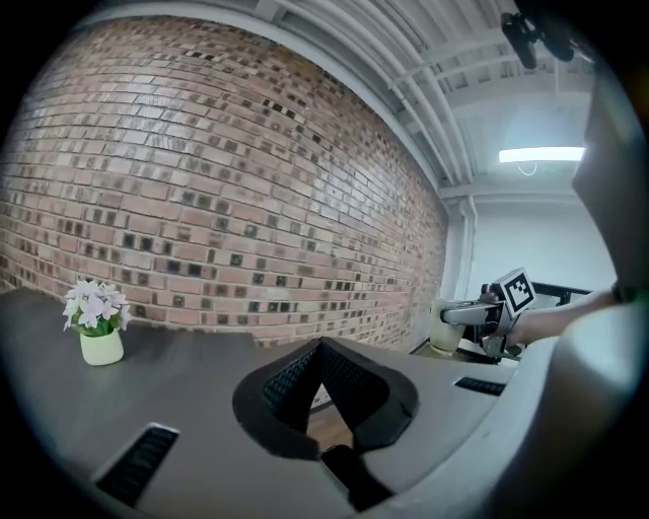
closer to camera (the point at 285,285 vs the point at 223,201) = point at 223,201
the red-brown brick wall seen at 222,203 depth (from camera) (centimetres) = 47.6
